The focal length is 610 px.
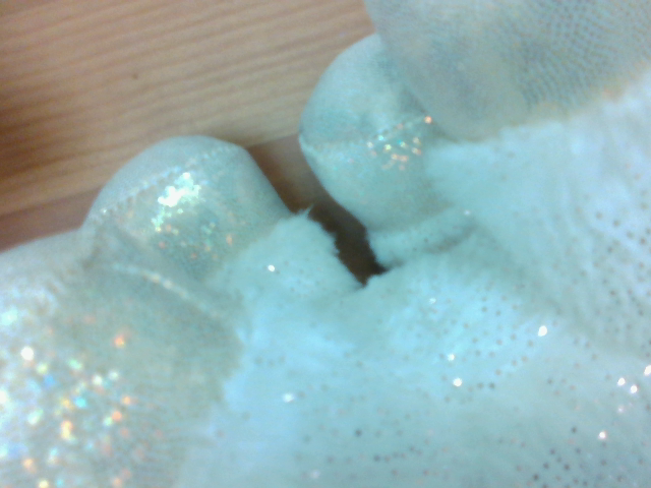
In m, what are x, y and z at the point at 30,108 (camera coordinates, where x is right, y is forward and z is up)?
(-0.064, 0.135, 0.028)

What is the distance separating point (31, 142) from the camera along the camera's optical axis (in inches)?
5.37

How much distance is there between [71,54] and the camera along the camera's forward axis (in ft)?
0.439

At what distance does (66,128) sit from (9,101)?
13 millimetres

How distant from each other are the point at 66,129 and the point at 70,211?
0.018 meters

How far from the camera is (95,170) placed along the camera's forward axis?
5.38 inches

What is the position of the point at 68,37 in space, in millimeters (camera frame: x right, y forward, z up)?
(-55, 133, 43)

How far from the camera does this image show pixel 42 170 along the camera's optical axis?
0.450 feet

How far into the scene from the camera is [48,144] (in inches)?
5.37

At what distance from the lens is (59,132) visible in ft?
0.446

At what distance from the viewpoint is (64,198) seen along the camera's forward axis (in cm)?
13.8

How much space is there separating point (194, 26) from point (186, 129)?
0.022m

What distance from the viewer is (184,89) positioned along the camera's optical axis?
0.134 m

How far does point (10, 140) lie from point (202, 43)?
0.156 feet

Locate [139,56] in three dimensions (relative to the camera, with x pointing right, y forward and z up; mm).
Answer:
(-40, 134, 39)

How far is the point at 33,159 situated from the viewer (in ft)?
0.449

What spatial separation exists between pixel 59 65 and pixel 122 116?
17mm

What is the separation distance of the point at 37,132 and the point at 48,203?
16 mm
